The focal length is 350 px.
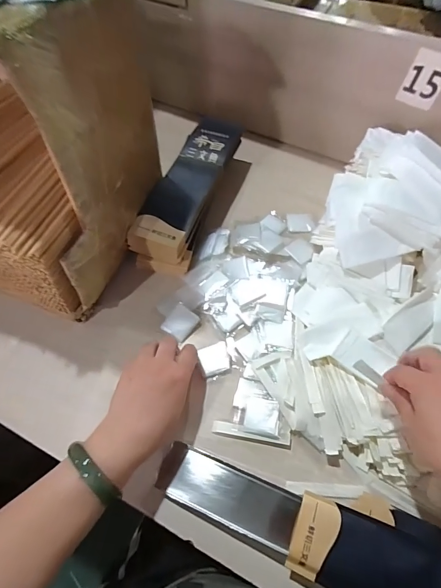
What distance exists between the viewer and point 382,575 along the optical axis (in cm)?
32.6

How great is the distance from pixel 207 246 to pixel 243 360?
18.4cm

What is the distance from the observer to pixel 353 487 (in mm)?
380

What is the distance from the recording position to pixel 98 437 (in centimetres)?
33.9

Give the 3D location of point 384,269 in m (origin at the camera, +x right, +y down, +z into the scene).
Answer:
(0.217, -0.032, 0.464)

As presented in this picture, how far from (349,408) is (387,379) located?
0.061 m

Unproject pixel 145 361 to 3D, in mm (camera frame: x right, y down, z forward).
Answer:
(-84, 76, 397)

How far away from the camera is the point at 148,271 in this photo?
534 mm

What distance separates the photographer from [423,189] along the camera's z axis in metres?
0.446

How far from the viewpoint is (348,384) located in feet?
1.383

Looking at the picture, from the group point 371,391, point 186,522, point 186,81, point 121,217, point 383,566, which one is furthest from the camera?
point 186,81

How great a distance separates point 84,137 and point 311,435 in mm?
402

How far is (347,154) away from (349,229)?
214 mm

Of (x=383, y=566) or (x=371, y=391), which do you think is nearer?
(x=383, y=566)

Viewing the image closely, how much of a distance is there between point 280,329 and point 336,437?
0.473 ft

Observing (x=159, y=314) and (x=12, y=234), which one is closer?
(x=12, y=234)

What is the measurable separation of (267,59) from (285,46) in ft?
0.114

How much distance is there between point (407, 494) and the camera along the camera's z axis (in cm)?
37.4

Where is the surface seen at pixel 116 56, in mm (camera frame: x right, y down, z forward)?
(-108, -248, 367)

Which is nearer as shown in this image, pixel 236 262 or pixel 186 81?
pixel 236 262

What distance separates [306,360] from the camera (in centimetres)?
43.6

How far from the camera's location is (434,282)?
467 mm

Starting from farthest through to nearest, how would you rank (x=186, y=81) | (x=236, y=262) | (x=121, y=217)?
(x=186, y=81) → (x=236, y=262) → (x=121, y=217)
